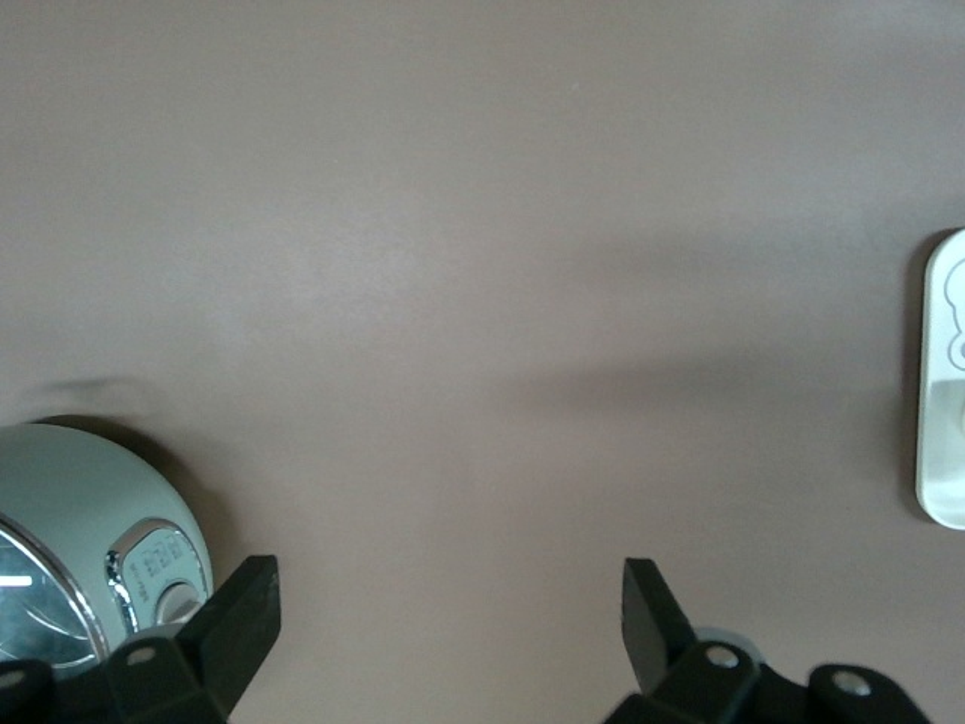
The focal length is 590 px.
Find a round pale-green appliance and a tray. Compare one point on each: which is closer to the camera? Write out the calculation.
Round pale-green appliance: at (76, 512), depth ~ 36.6 cm
Tray: at (941, 377), depth ~ 41.8 cm
Comparison: 36.6 < 41.8
Closer: round pale-green appliance
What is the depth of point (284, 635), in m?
0.48
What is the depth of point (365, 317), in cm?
43.9
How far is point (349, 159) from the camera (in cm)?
42.1
